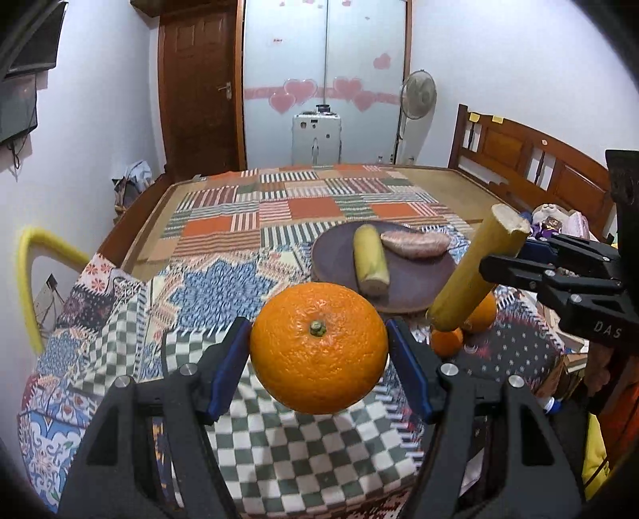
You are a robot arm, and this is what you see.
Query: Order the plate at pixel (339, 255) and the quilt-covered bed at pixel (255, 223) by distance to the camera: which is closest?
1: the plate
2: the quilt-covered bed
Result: 1
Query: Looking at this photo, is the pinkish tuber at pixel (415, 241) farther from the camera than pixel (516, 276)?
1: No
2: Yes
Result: 2
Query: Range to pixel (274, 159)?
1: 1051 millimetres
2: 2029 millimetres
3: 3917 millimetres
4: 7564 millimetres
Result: 2
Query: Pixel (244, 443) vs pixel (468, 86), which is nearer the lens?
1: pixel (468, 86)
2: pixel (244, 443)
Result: 2
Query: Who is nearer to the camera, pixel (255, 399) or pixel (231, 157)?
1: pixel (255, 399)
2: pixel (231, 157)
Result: 1
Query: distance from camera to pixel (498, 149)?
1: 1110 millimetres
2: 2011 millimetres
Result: 1
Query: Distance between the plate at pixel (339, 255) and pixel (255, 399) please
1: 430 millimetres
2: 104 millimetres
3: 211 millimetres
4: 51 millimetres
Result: 3
